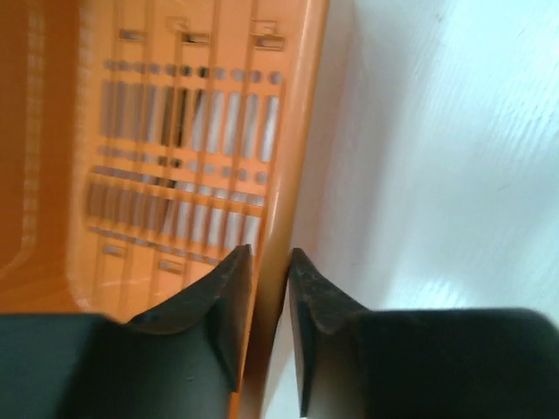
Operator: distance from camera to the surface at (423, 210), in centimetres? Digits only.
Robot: 23.5
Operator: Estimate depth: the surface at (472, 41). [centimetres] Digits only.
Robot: 21.6
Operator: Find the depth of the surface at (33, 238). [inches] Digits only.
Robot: 11.6
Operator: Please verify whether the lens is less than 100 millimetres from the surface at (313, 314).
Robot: Yes
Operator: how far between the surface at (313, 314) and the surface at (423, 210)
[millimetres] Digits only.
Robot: 186
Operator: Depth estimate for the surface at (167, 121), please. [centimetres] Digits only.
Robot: 28.1
